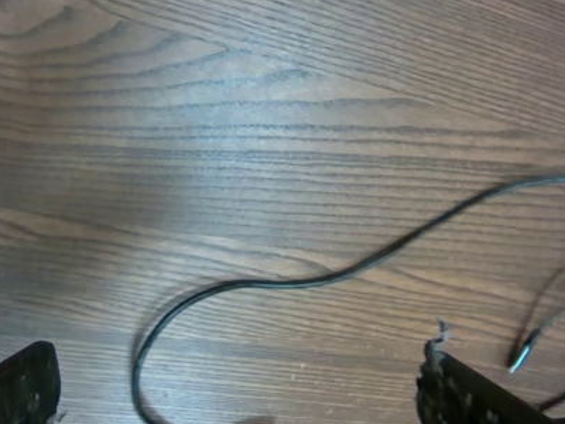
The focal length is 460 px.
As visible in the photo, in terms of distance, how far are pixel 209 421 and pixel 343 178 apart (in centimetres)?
19.7

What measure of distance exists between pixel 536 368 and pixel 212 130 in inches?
13.63

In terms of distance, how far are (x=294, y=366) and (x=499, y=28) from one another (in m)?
0.284

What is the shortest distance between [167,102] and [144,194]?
0.058m

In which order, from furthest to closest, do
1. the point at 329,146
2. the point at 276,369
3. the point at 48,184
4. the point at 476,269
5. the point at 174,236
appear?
the point at 476,269
the point at 276,369
the point at 329,146
the point at 174,236
the point at 48,184

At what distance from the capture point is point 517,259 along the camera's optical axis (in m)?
0.383

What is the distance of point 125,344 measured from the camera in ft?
0.968

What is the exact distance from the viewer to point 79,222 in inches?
10.70

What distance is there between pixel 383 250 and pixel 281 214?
8.4 centimetres

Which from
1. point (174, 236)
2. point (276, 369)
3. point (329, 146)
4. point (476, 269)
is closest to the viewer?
point (174, 236)

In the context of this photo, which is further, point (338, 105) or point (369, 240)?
point (369, 240)

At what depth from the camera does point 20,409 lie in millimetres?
76

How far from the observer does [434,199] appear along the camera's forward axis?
34.8 cm

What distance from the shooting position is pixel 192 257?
11.74 inches

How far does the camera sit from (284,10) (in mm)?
287

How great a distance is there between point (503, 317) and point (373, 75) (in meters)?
0.228

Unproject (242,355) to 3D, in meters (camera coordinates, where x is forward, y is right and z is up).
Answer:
(0.323, -0.029, -0.101)

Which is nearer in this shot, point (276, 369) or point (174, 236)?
point (174, 236)

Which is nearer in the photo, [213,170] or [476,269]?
[213,170]

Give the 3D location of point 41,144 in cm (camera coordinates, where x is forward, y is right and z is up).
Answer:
(25.7, -14.1, 3.9)

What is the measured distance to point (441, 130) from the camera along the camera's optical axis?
33.8 cm

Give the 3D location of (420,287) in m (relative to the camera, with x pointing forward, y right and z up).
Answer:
(0.359, 0.104, -0.058)

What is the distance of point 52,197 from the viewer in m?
0.264
